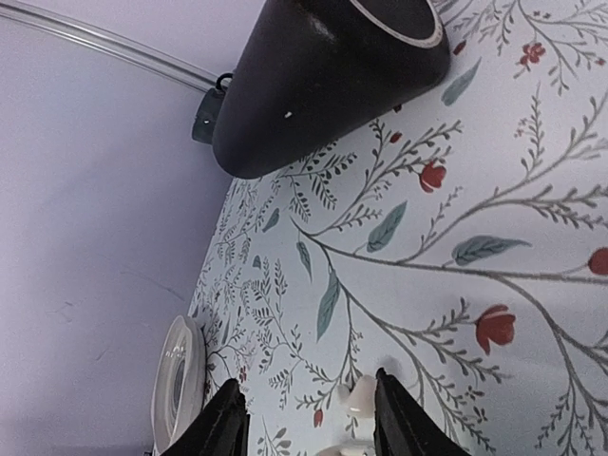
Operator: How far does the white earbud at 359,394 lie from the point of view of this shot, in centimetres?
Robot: 12.7 cm
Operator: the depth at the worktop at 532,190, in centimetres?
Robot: 9.3 cm
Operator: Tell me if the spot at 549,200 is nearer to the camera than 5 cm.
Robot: nope
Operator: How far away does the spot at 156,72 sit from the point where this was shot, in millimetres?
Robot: 474 mm
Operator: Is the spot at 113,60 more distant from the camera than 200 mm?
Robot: yep
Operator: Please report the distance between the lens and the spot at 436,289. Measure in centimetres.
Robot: 11.7 cm
